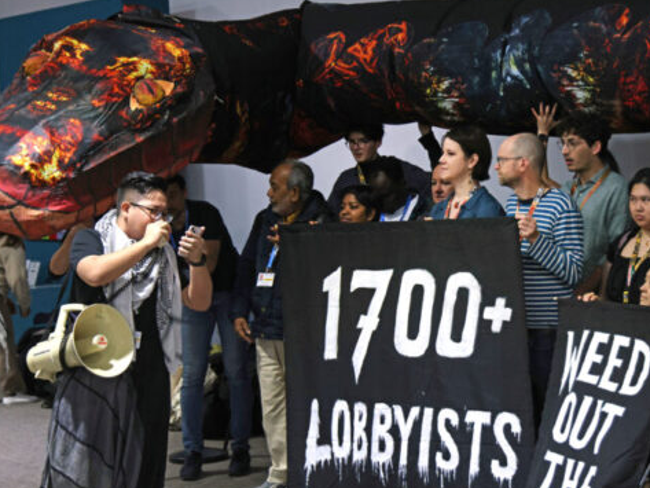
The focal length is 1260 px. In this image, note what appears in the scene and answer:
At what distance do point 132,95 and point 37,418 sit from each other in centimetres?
367

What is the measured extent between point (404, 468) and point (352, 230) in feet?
3.45

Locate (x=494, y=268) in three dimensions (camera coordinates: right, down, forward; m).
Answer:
(0.67, 0.10, 4.99)

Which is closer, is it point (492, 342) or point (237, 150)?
point (492, 342)

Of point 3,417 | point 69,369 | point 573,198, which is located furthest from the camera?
point 3,417

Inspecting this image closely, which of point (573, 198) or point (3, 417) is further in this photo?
point (3, 417)

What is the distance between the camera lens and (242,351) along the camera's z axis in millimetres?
6562

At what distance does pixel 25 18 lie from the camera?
10.6 meters

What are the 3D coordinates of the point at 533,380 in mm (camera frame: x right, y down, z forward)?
(839, 547, 5039)

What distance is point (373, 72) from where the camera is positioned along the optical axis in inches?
229

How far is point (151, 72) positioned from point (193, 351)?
1.71 m

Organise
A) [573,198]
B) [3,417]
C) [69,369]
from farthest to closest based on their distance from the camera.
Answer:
[3,417] → [573,198] → [69,369]

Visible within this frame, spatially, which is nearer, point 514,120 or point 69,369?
point 69,369

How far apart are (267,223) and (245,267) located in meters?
0.36

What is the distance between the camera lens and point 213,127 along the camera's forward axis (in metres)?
5.80

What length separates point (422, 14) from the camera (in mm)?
5736

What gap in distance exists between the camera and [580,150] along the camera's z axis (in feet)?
17.5

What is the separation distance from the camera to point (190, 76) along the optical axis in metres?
5.59

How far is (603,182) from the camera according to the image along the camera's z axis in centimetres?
545

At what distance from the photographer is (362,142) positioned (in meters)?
6.21

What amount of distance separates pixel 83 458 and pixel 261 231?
2.03 meters

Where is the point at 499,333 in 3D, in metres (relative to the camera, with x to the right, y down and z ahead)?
(0.69, 0.35, 4.99)

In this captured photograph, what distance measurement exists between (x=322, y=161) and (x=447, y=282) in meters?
3.48
